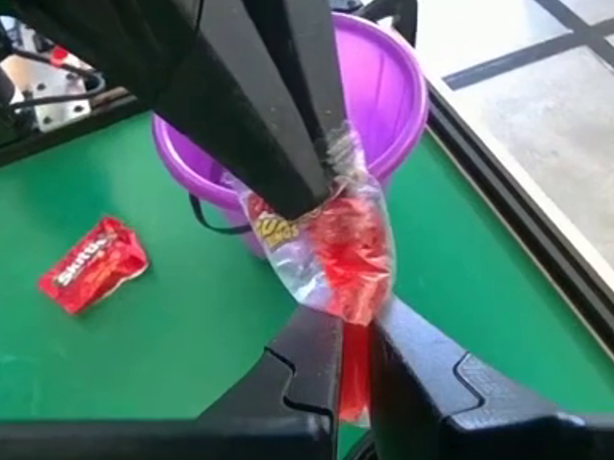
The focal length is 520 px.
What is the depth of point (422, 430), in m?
0.07
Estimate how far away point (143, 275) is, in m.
0.41
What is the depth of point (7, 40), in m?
0.44
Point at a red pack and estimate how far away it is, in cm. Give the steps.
Position in the image: (107, 259)
Endpoints: (60, 304), (133, 234)
Apparent span = √((133 - 60)² + (304 - 234)²) = 101 px
Actual span ≈ 7.5 cm
Depth = focal length × actual span / apparent span = 520 × 7.5 / 101 = 38.6 cm
